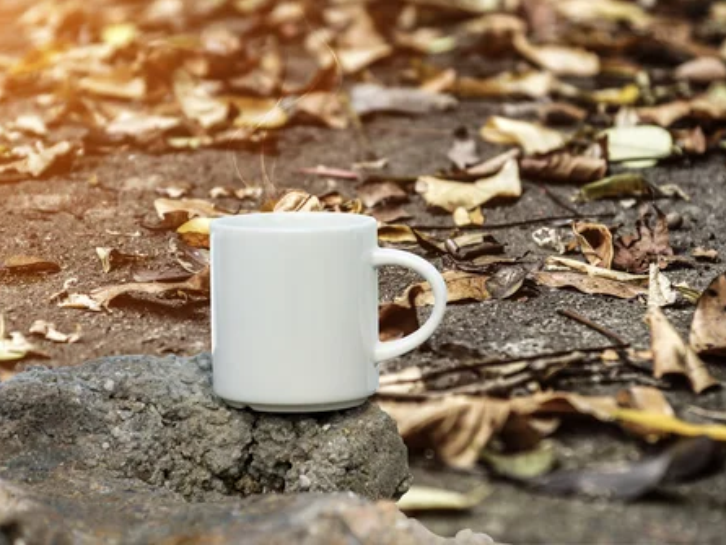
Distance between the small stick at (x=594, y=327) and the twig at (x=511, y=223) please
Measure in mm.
161 millimetres or so.
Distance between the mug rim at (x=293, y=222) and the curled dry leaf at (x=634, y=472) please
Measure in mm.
223 millimetres or so.
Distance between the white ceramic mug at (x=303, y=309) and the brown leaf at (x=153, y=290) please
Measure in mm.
156 millimetres or so.
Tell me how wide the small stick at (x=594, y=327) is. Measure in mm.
4 millimetres wide.
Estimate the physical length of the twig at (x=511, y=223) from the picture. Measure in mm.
Around 130 millimetres long.
